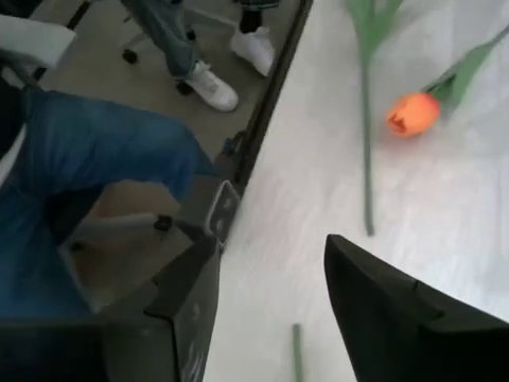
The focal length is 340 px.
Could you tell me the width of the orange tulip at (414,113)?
Just about 1.5 inches.
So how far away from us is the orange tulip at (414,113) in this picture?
I'd estimate 10.5 inches.
